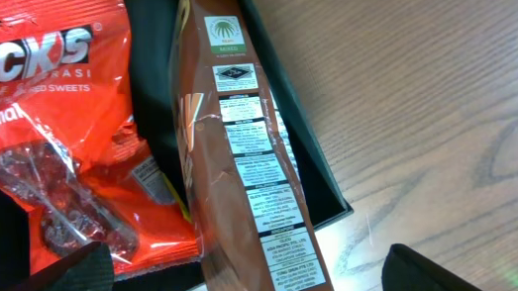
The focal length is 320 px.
Does the red snack packet at (26,116) come after or before the image centre in a left-to-right scan?
Before

Would the red snack packet at (26,116) sit on the right once the photo is rotated through 180 degrees?
Yes

